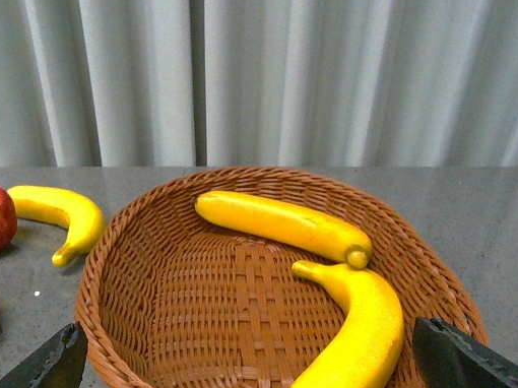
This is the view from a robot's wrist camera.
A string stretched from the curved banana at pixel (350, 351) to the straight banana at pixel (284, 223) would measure 6.5 inches.
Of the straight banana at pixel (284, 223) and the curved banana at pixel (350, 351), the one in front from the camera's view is the curved banana.
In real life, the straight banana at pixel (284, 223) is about 6.9 inches long.
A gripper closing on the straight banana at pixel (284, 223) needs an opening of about 1.6 inches.
